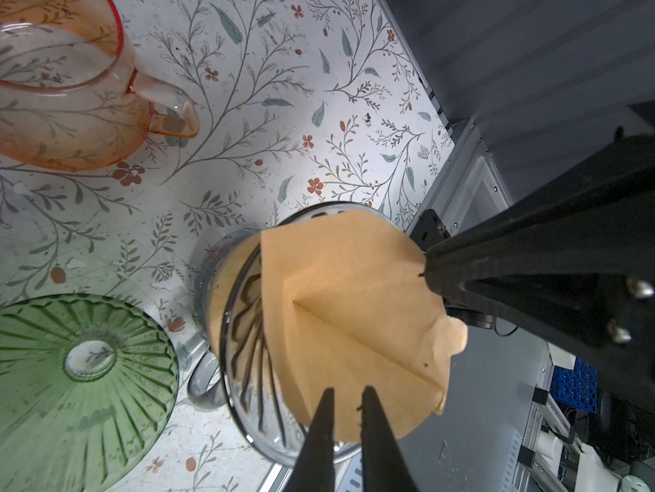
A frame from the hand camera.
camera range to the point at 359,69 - 0.348 meters
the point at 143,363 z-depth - 0.186 meters
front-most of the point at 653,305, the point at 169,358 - the point at 653,305
